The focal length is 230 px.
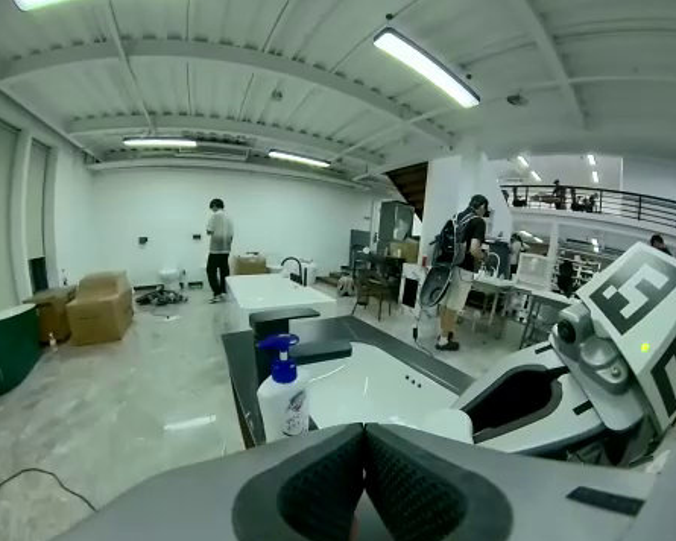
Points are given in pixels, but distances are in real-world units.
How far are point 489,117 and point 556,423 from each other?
375.2 cm

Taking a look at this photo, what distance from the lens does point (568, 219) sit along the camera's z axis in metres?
3.238

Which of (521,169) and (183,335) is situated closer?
(183,335)

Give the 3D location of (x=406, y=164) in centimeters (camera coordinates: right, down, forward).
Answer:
(127.4, -208.2, 427.2)

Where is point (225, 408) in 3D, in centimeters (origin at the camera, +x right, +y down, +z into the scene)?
(-77.1, 87.6, 128.5)

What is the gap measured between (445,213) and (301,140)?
109.54 inches

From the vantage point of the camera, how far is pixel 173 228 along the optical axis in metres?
4.256

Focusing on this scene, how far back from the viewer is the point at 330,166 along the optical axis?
5294 mm

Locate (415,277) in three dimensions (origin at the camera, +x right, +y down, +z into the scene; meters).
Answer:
(1.188, 0.084, 3.427)

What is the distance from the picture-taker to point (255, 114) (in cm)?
333.2

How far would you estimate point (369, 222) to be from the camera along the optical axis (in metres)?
5.625

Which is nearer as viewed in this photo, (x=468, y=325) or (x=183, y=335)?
(x=183, y=335)

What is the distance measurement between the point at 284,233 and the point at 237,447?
470.8 centimetres

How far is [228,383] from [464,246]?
2.568m

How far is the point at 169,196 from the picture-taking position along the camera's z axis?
416.5cm

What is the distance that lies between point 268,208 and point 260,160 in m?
1.054

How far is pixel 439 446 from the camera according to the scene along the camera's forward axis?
0.216ft

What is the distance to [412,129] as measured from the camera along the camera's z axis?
3105mm

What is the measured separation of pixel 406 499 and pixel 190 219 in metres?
5.436

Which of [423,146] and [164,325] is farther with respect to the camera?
[423,146]

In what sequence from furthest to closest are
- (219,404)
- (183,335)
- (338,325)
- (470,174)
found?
(470,174) > (183,335) > (219,404) > (338,325)

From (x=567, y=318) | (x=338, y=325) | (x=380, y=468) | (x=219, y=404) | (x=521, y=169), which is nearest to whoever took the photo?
(x=380, y=468)

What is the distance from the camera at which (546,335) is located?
208.9 centimetres
